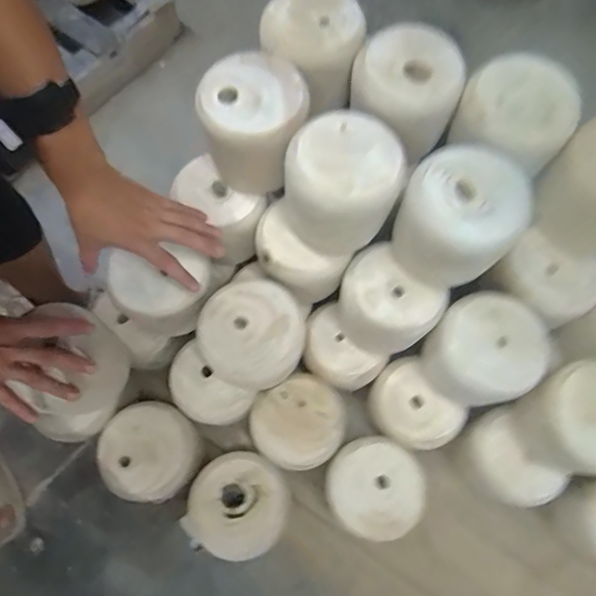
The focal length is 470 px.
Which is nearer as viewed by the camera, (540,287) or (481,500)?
(540,287)

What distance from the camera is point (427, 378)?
68.2 cm

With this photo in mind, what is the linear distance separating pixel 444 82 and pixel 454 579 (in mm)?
692

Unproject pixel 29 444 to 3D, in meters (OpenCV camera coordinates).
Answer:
(-0.504, 0.275, 0.877)

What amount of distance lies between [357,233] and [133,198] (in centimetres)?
26.0

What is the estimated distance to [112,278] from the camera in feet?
1.976

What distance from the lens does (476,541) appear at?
701 millimetres

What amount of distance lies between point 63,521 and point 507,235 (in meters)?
0.854

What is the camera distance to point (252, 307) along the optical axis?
1.957 ft

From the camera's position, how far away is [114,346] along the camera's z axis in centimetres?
67.6

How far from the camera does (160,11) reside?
1103 millimetres

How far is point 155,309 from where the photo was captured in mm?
600

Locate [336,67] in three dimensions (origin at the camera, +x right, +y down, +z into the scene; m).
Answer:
(0.048, -0.286, 0.579)

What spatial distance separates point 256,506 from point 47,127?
20.09 inches

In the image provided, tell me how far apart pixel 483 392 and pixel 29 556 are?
0.806 meters

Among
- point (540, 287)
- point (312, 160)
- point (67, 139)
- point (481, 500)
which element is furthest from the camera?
point (481, 500)

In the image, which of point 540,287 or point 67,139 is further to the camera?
point 540,287

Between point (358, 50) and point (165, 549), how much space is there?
840mm

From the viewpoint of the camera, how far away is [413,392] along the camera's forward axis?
0.677 m

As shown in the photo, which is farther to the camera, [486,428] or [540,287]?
[486,428]

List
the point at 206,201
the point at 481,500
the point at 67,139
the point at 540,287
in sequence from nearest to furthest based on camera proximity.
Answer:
the point at 67,139 < the point at 540,287 < the point at 206,201 < the point at 481,500

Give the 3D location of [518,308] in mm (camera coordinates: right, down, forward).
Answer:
(282, 13, 596)

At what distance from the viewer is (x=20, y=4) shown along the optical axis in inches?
14.75
